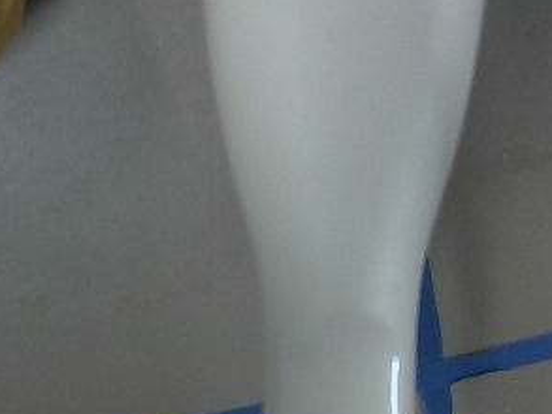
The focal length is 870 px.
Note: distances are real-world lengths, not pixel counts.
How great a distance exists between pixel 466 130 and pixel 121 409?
0.131 metres

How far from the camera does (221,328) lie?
256 millimetres

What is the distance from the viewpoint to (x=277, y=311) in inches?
5.29

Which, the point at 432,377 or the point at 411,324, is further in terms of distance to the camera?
the point at 432,377

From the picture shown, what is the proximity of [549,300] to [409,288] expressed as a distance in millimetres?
143

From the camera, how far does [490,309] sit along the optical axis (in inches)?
10.32

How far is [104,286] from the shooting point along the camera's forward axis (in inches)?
9.74

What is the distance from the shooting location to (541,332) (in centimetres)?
26.7

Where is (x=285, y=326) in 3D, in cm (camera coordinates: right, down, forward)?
(0.1, 1.8, 13.4)

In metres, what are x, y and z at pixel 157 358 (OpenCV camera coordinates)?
(-0.035, 0.045, 0.257)

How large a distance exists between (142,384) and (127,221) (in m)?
0.053

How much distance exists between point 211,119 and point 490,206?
83mm

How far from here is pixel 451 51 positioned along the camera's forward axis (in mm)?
129

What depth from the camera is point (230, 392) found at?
0.264 m

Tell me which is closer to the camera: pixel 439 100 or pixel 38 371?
pixel 439 100

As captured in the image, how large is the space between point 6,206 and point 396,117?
141 mm

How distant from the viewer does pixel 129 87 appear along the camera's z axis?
0.747 feet

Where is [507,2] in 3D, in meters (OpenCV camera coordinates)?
(0.060, -0.053, 0.229)

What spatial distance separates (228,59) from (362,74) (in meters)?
0.020

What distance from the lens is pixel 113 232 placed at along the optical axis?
0.242m
